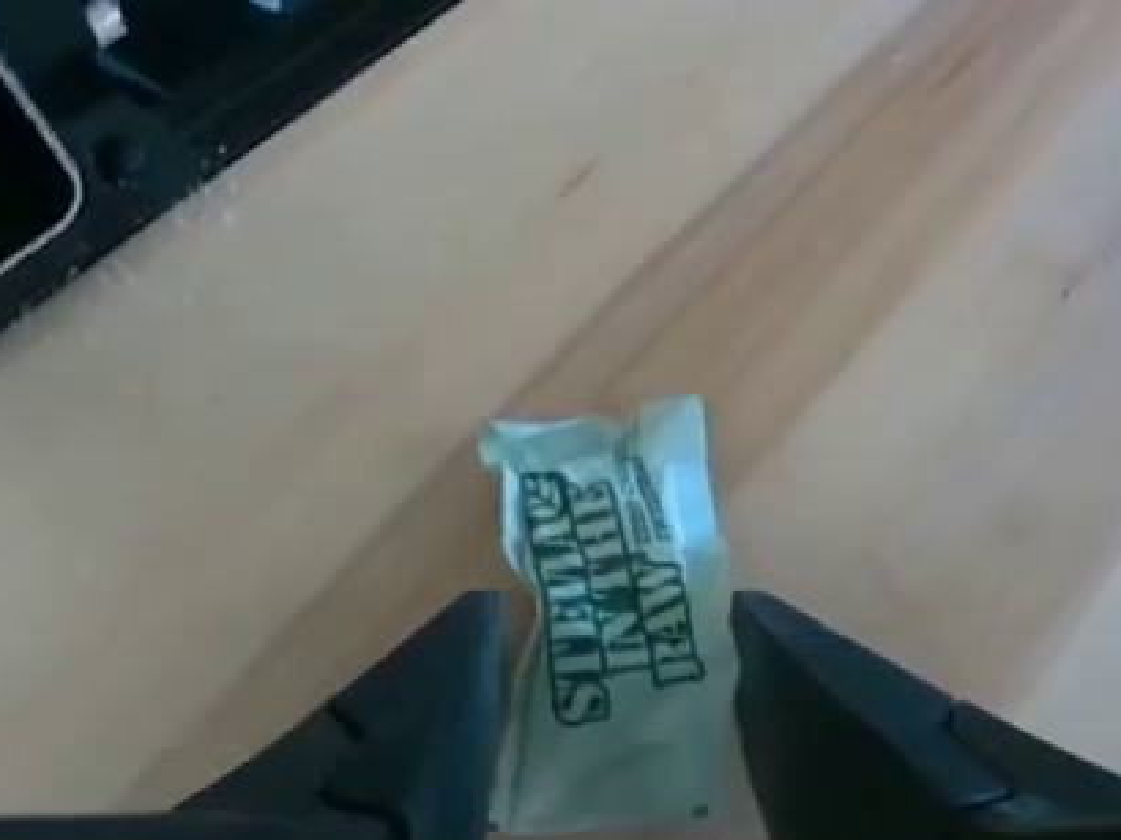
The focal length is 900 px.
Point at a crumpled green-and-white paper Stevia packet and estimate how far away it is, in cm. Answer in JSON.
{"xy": [611, 647], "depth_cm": 10.5}
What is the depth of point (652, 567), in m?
0.108
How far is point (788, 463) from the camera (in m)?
0.124
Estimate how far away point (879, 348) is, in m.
0.132
